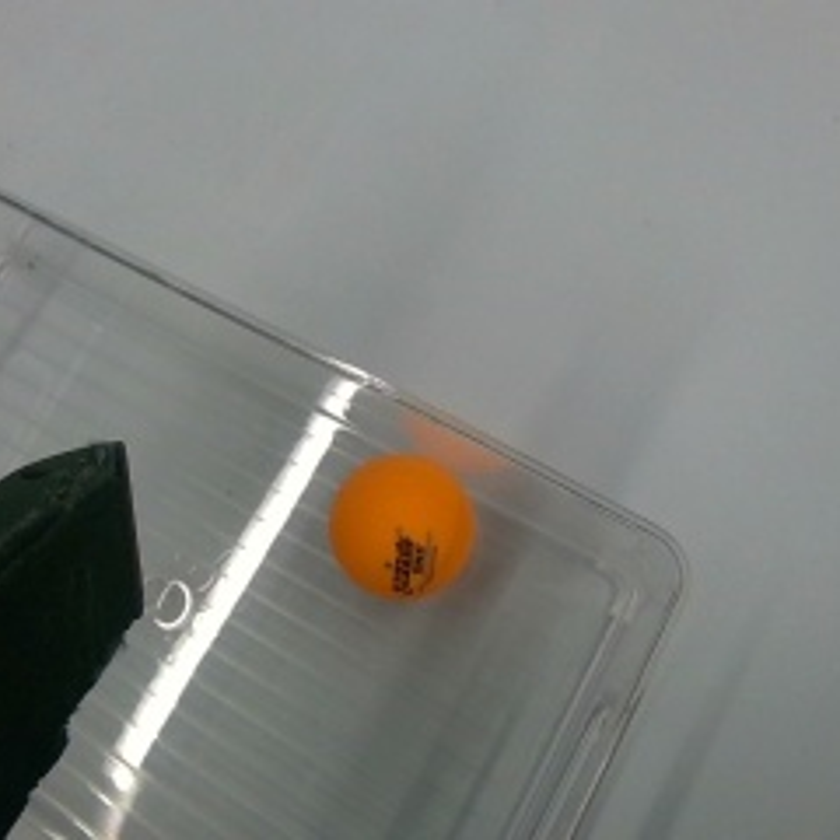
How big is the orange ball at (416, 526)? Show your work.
Real span ≈ 3.8 cm
Edges: (330, 526), (474, 526)
Span in the image = 474 - 330 = 144 px
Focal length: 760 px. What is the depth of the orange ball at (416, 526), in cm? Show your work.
Depth = focal length * real span / span in the image = 760 * 3.8 / 144 = 20.1 cm
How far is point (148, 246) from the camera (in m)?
0.281
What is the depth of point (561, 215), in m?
0.261
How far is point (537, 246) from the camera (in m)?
0.260
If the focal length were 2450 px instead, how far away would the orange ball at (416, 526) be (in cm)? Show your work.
Depth = focal length * real span / span in the image = 2450 * 3.8 / 144 = 64.7 cm
